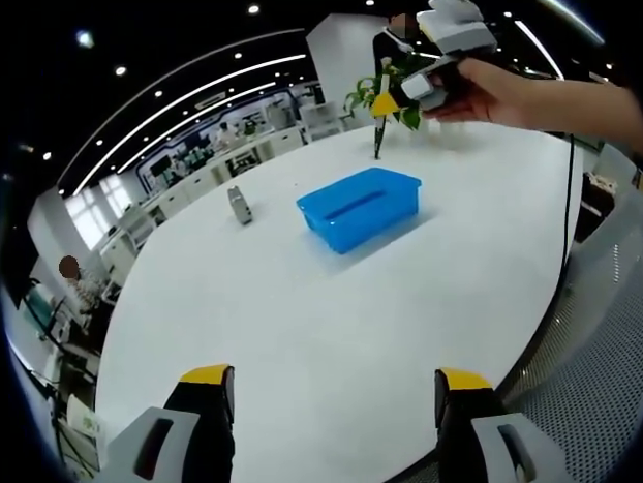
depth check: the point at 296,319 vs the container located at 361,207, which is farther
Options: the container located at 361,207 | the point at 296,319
the container located at 361,207
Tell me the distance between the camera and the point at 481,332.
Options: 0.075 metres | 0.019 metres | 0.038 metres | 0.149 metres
0.149 metres
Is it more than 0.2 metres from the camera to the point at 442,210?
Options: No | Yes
Yes
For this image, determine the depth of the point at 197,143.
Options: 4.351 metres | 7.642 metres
4.351 metres
